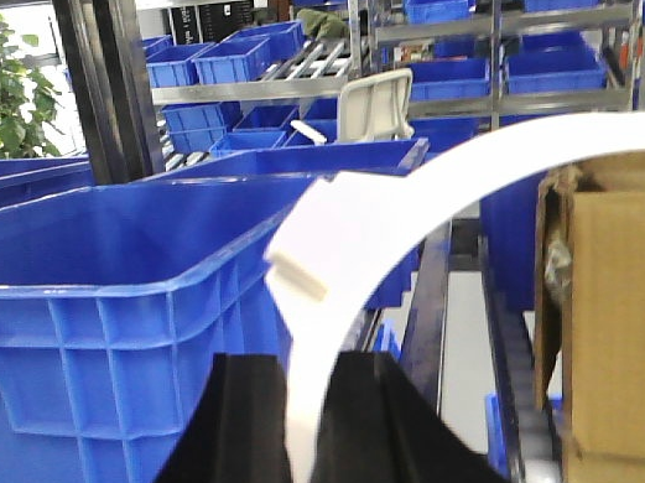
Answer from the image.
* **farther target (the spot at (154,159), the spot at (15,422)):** the spot at (154,159)
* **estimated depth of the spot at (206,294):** 31.8 cm
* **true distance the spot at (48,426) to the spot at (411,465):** 29.7 cm
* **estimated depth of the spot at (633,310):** 35.0 cm
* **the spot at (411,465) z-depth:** 8.1 cm
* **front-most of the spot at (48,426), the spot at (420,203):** the spot at (420,203)
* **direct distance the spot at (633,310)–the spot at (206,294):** 23.7 cm
